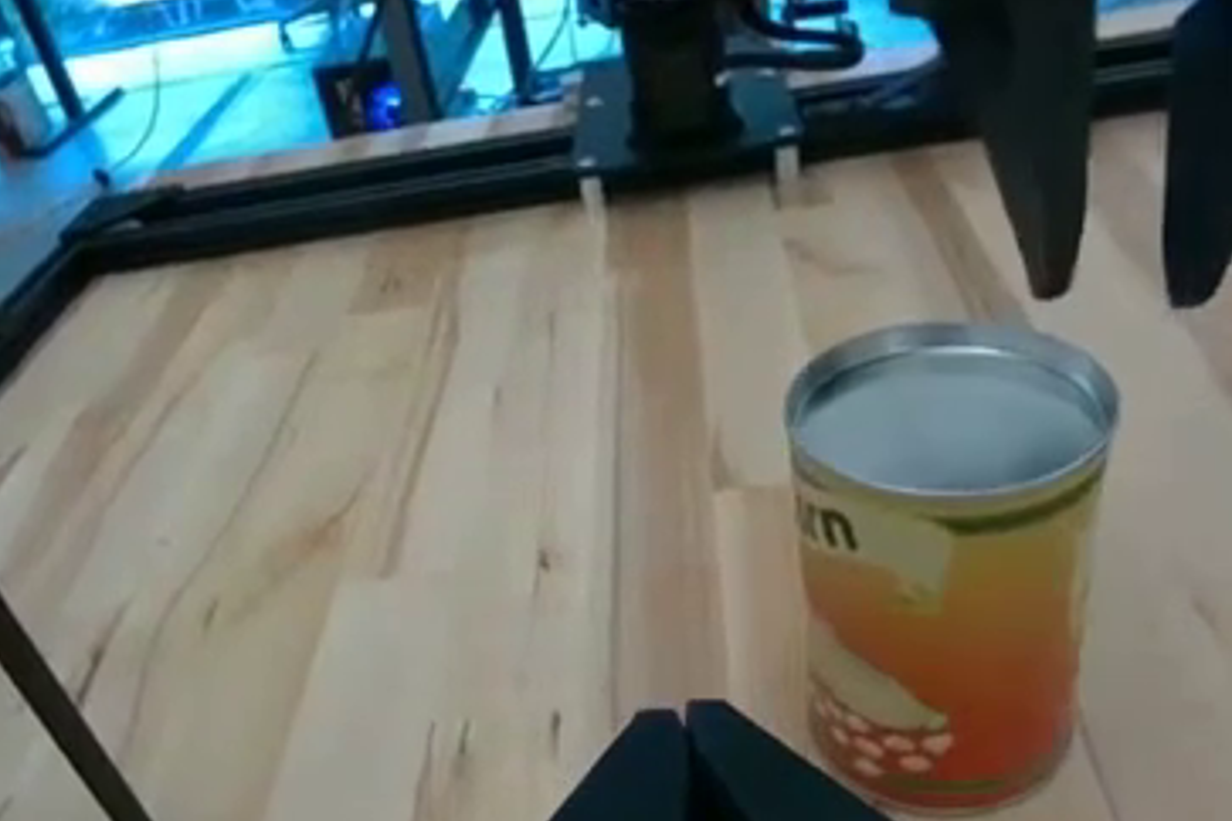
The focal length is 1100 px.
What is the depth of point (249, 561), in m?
0.41
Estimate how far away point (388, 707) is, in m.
0.33
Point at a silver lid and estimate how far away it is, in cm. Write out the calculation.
Pixel: (945, 412)
Endpoints: (789, 412), (1114, 412)
Size in the image = 1114 - 789 = 325 px
Real size ≈ 6.3 cm
Distance from the camera = focal length · real size / size in the image = 1100 · 6.3 / 325 = 21.3 cm
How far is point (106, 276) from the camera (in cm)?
66.0
